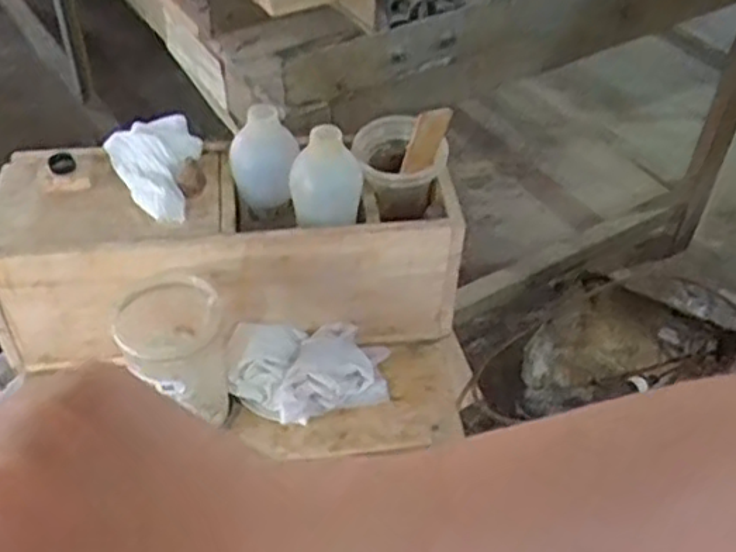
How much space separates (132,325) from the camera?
84.7cm

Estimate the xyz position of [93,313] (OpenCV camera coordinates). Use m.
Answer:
(-0.306, 0.042, 0.915)

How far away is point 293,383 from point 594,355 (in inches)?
39.40

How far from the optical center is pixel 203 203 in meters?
0.90

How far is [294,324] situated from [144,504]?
0.80 metres

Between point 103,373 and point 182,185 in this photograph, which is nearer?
point 103,373

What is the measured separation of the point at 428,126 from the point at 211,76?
0.46 m

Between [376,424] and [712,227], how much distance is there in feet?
4.71

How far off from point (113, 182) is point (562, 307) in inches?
43.33

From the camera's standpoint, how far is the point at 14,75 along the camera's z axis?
2.21m

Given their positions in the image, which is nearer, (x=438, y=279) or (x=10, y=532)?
(x=10, y=532)

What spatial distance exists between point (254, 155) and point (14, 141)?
135.4cm

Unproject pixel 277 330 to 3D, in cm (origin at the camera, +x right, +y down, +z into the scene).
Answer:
(-10.4, 6.3, 94.9)

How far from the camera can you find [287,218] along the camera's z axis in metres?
0.94

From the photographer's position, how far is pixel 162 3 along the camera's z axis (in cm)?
120.2

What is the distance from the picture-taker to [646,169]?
1.93 m

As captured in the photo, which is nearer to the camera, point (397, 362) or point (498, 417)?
point (397, 362)

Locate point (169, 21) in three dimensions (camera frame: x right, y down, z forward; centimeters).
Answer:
(-29.2, -37.4, 120.7)

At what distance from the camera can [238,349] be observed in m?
0.92

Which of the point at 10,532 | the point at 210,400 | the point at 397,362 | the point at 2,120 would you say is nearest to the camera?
the point at 10,532

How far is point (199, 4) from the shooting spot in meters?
1.15

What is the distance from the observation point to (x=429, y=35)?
40.99 inches

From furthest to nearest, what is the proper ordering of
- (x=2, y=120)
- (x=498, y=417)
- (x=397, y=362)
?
1. (x=2, y=120)
2. (x=498, y=417)
3. (x=397, y=362)
